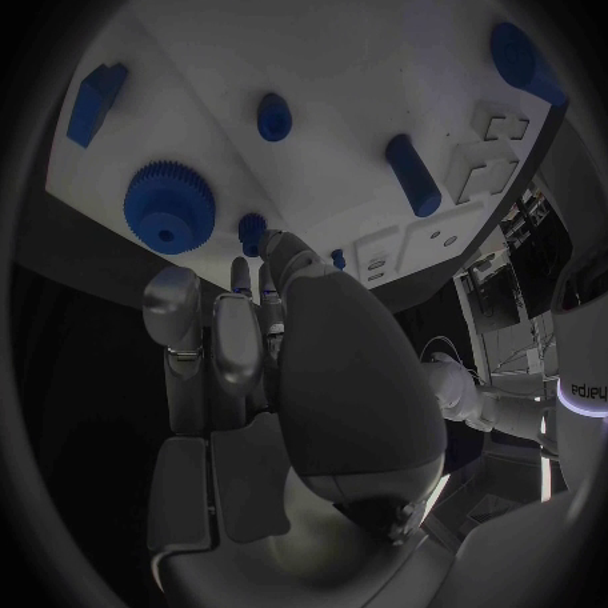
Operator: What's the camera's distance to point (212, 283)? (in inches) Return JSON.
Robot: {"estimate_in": 7.6}
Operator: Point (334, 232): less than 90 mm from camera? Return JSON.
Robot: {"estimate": false}
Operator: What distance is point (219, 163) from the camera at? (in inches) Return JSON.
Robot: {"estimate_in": 3.3}
